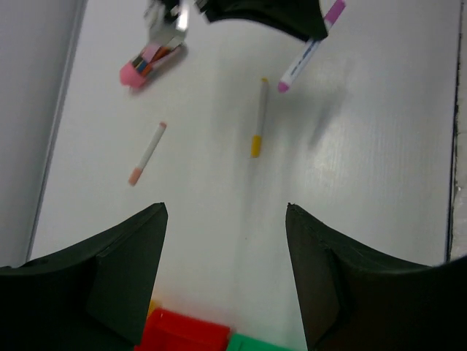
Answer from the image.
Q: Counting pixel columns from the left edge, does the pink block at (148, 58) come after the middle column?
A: No.
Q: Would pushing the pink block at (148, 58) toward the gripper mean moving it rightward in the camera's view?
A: Yes.
